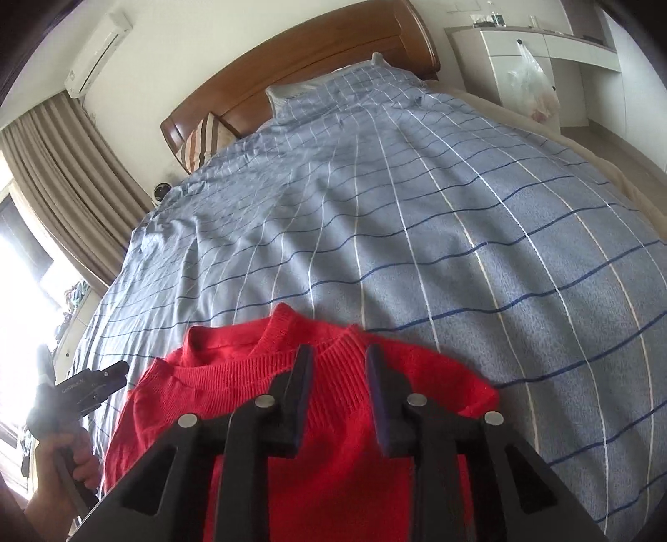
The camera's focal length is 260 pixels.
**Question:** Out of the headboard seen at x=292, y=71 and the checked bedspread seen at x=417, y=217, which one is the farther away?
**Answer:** headboard

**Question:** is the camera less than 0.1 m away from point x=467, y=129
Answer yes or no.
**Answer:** no

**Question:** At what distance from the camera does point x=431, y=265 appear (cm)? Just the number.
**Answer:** 17.6

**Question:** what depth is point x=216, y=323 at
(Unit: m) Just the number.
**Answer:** 0.252

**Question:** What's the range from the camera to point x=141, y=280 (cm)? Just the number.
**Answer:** 55.2

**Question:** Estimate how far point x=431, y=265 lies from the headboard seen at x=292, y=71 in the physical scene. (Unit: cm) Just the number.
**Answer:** 140.6

